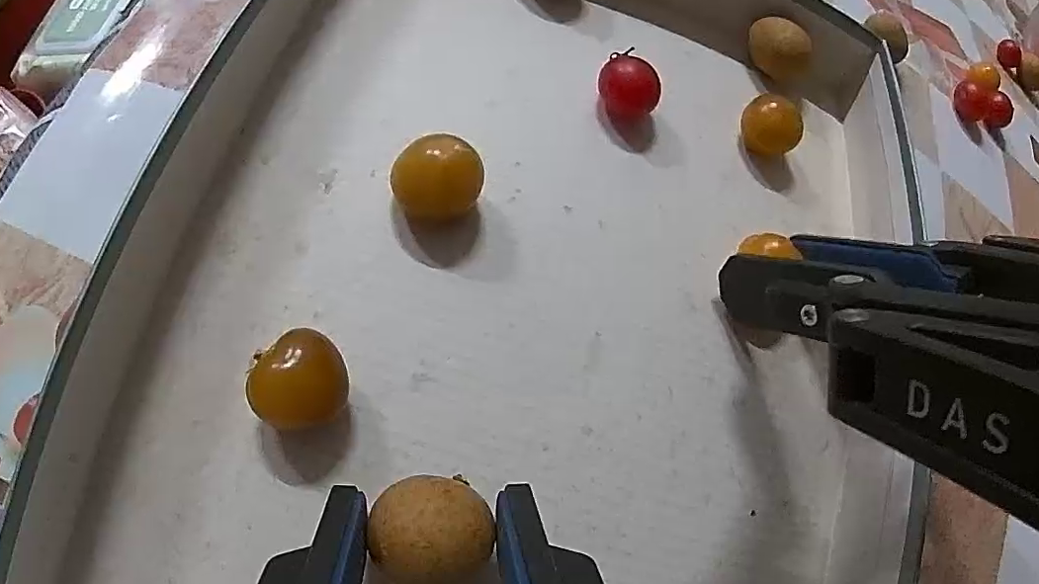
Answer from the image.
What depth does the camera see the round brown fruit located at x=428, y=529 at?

11.2 cm

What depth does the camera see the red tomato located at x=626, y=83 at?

16.2 cm

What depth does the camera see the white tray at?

15.1 cm

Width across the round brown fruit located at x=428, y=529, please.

2.5 cm

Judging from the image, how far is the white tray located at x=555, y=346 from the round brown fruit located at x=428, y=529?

6.1 cm

